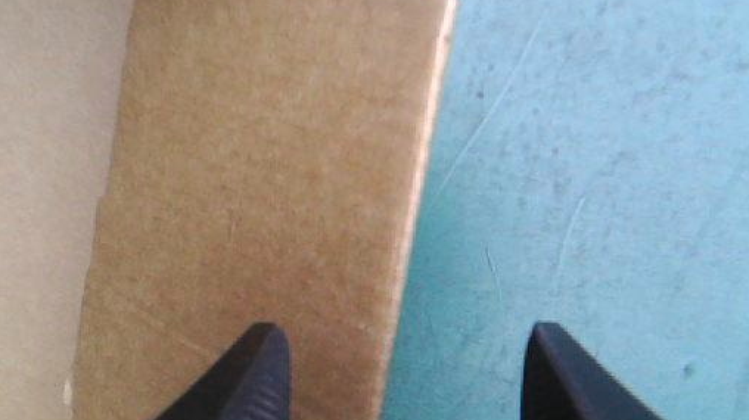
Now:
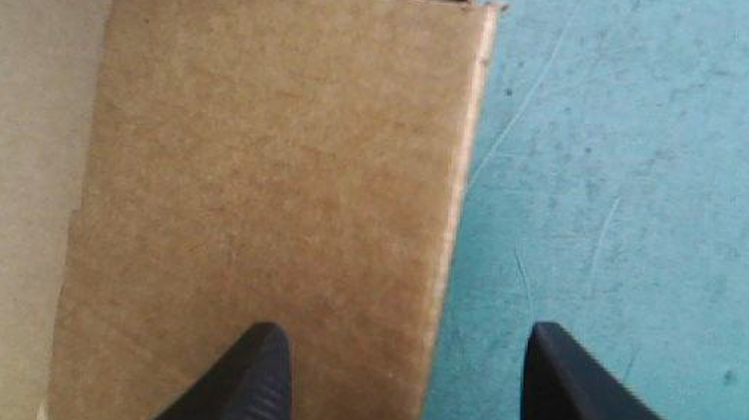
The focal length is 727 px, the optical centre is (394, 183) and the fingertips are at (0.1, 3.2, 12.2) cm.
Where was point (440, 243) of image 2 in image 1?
[406, 206]
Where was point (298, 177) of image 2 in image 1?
[287, 153]
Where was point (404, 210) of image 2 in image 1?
[376, 176]
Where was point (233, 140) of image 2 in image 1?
[234, 123]
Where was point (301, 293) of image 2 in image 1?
[289, 258]
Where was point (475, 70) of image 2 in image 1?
[438, 45]
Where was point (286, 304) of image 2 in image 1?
[276, 269]
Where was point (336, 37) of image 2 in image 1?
[320, 23]
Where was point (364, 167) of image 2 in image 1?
[343, 139]
